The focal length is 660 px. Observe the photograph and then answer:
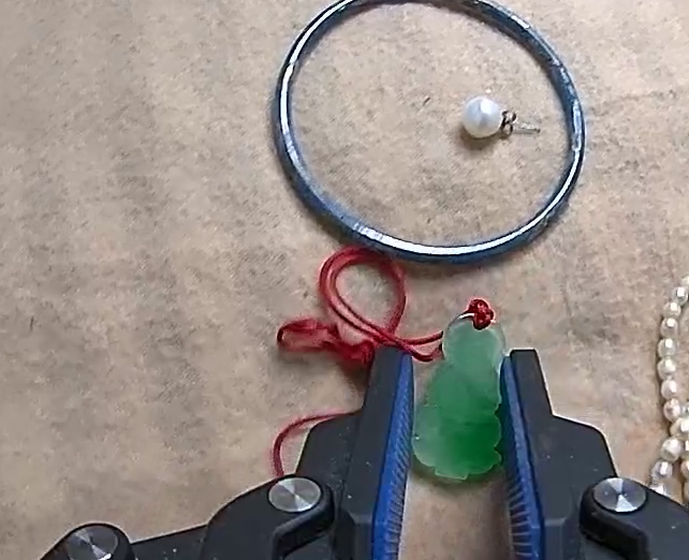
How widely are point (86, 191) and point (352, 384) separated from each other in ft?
0.217

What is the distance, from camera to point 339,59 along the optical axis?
0.472ft

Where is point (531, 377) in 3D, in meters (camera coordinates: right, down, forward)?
(0.032, 0.017, 0.109)

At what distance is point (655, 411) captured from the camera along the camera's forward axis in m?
0.125

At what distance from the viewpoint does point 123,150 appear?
5.22 inches

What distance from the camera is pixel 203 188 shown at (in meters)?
0.131

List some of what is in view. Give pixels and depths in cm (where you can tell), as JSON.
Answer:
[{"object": "red cord", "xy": [347, 324]}, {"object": "dark blue bangle", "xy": [427, 142]}, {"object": "green jade pendant", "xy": [462, 415], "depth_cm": 11.9}]

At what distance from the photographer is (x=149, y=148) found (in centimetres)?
13.3

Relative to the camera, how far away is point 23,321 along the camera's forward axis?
0.120 metres

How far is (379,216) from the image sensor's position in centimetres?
13.3

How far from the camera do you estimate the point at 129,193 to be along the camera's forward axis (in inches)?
5.11

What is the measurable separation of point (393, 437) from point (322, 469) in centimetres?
1.2

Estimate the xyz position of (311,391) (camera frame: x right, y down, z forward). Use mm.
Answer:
(-6, 21, 121)

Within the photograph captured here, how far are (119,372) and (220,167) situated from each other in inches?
1.81

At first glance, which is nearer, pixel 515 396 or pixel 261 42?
pixel 515 396

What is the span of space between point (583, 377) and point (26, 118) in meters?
0.131

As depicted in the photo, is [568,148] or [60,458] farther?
[568,148]
